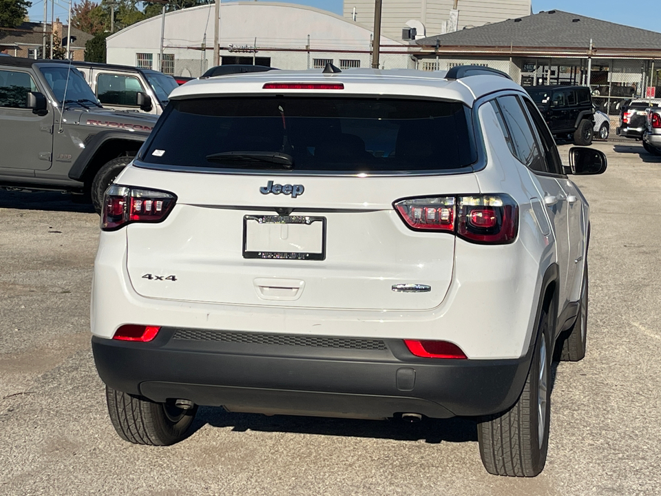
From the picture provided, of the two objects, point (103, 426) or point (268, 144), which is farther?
point (103, 426)

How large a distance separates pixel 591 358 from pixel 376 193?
3.33 metres

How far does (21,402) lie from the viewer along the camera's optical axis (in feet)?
17.1

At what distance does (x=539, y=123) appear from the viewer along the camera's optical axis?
542 centimetres

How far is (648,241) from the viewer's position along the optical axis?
12039 millimetres

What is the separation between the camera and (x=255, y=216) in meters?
3.65

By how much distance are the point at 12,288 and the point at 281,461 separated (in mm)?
4696

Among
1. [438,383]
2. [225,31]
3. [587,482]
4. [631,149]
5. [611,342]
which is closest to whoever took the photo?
[438,383]

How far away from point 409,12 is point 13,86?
4843 cm

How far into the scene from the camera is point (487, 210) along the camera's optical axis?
11.7 ft

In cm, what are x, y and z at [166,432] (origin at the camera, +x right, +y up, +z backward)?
(-76, -86, -444)

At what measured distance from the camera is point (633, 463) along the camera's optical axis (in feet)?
14.5

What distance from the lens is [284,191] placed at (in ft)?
11.9

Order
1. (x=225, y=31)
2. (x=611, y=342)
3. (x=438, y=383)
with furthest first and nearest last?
(x=225, y=31) → (x=611, y=342) → (x=438, y=383)

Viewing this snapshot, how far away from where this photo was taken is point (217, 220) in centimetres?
369

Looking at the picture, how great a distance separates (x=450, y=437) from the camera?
4.73m

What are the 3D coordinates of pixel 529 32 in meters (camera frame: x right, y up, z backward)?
(9.49, 10.27, -45.22)

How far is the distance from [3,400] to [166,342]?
6.54ft

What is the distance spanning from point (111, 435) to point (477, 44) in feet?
135

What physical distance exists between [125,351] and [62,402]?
1663 millimetres

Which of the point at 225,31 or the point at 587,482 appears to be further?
the point at 225,31

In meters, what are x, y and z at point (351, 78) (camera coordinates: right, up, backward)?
(0.09, 0.71, -3.97)
